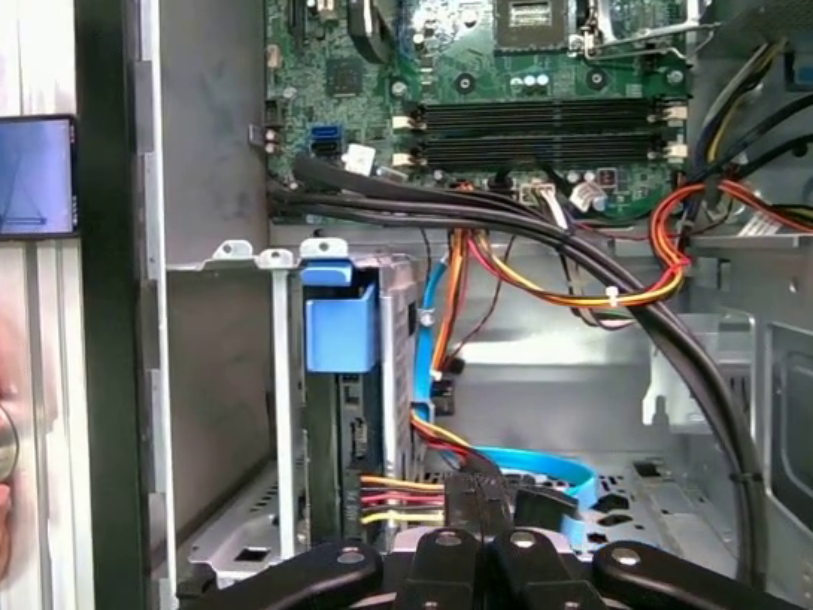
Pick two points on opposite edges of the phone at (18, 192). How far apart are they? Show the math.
Real size ~ 7.7 cm
Opposite edges: (17, 117), (19, 236)
Apparent size = sqrt((19 - 17)**2 + (236 - 117)**2) = 119 px
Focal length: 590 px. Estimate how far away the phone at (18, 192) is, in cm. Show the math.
Distance from the camera = focal length * real size / apparent size = 590 * 7.7 / 119 = 38.2 cm
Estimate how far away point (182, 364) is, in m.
0.260
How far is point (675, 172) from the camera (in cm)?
32.8
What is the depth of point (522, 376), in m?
0.362
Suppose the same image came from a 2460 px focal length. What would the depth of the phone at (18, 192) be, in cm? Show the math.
Distance from the camera = focal length * real size / apparent size = 2460 * 7.7 / 119 = 159.2 cm
